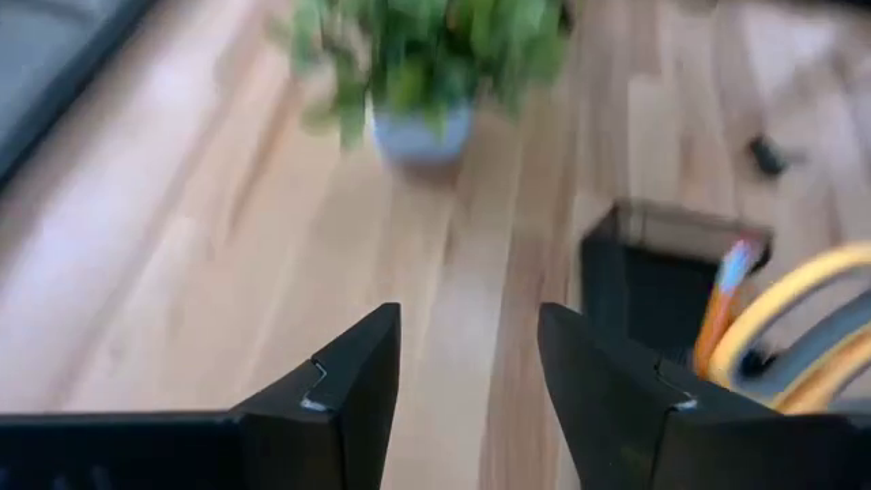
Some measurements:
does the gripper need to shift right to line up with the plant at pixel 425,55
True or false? false
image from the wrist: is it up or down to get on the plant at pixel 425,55 up
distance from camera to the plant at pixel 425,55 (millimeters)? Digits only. 226
